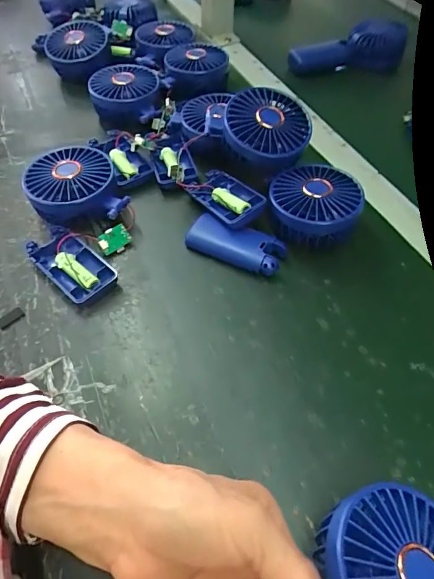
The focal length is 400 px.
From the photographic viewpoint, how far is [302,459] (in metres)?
0.28

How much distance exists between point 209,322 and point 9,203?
25.8cm

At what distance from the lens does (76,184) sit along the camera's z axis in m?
0.39

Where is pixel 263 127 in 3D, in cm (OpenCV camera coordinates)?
(4.6, -15.9, 38.9)

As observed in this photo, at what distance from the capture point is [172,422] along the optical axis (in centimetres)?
29.4

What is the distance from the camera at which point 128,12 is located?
0.64m

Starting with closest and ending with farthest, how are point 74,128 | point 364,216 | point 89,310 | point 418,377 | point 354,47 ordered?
point 418,377 → point 89,310 → point 364,216 → point 74,128 → point 354,47

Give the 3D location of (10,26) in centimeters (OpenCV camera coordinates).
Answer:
(-35.1, -44.8, 67.3)

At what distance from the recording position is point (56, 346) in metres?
0.33

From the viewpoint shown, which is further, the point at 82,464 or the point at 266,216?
the point at 266,216

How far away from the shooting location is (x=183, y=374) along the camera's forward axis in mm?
314

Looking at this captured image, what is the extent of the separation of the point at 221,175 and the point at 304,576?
353 millimetres

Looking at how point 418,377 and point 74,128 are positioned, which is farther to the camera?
point 74,128

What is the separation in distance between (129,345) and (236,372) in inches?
3.63

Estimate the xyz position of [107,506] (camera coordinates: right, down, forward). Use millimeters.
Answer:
(-52, 103, 187)

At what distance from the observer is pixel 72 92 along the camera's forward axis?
0.57 metres

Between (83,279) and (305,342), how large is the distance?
0.20 m

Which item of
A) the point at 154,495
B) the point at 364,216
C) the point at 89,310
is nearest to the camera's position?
the point at 154,495

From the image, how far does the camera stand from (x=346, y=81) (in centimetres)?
63.5

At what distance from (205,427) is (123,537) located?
0.11m

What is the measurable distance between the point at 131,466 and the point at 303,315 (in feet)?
0.67

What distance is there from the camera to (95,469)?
19.6 centimetres

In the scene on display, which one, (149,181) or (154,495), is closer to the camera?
(154,495)
